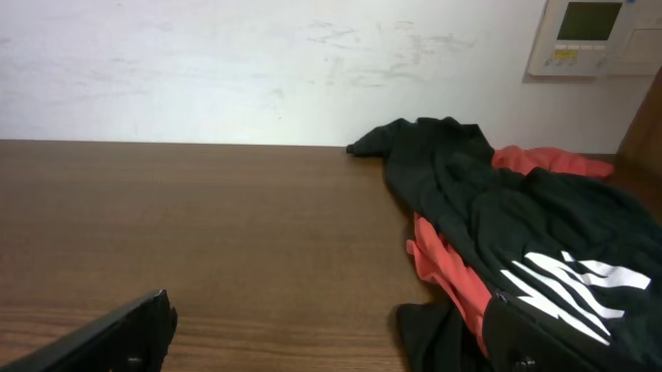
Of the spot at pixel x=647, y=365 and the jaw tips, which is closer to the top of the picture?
The jaw tips are nearer the top of the picture than the spot at pixel x=647, y=365.

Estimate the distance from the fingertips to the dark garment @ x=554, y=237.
I estimate 342 mm.

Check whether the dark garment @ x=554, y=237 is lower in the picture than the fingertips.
No.

